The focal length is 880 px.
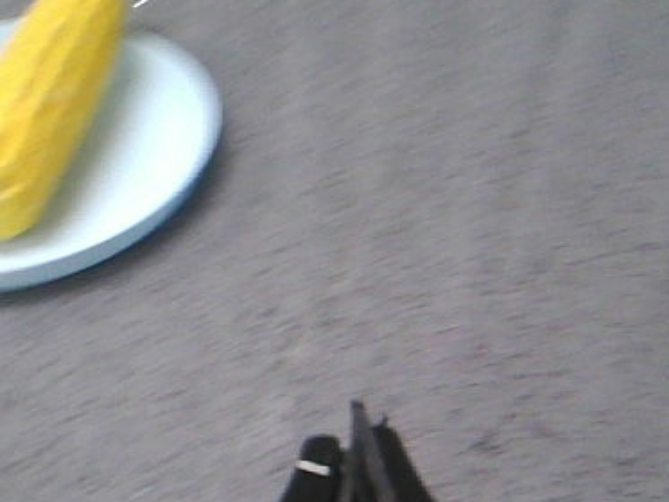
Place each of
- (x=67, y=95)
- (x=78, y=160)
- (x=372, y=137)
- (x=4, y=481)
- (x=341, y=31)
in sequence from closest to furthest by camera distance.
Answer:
(x=4, y=481), (x=67, y=95), (x=78, y=160), (x=372, y=137), (x=341, y=31)

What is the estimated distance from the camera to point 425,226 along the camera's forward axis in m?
0.395

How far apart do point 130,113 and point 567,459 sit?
10.43 inches

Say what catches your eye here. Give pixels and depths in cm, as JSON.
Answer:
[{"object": "plate", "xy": [158, 146], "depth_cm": 42.0}, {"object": "corn", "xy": [36, 97], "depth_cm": 37.3}]

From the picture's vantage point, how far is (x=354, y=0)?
53.3 centimetres

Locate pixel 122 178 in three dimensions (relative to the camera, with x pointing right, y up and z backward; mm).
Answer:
(-97, 33, -407)

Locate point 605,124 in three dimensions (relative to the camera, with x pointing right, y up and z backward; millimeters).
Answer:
(139, 65, -453)

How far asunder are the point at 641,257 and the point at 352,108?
16.3 centimetres

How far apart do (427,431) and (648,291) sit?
4.78 inches

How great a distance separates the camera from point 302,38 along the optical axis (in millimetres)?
503

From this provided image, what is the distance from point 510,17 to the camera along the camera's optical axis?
0.525m

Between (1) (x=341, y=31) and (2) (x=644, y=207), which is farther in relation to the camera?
(1) (x=341, y=31)

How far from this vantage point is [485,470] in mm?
308

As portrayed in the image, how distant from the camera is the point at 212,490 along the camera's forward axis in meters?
0.300

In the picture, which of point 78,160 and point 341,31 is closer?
point 78,160

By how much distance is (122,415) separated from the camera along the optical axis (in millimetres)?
320

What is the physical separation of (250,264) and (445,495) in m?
0.131

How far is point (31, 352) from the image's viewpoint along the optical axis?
1.114ft
